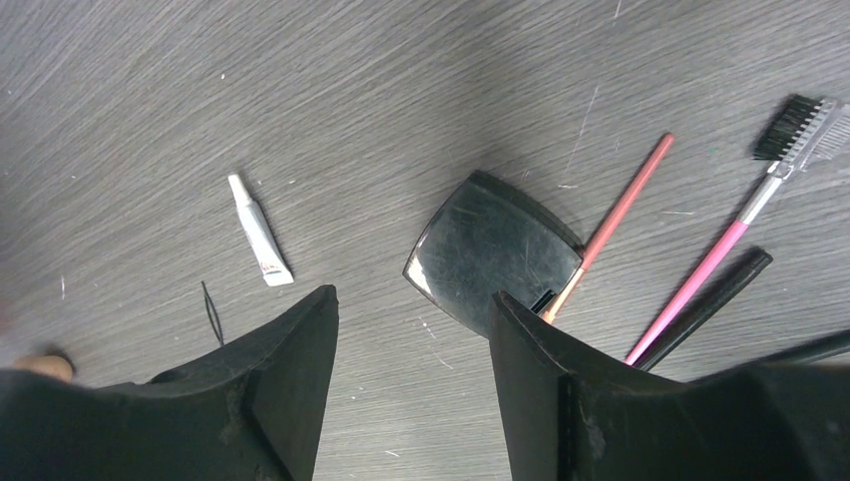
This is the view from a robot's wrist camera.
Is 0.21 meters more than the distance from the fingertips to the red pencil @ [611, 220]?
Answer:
Yes
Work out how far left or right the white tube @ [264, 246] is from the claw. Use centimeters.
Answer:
8.8 centimeters to the left, roughly.
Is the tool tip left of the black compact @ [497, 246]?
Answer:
Yes
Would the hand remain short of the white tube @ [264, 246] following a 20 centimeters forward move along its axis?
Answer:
No
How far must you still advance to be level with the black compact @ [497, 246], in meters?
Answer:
0.042 meters in the pointing direction.
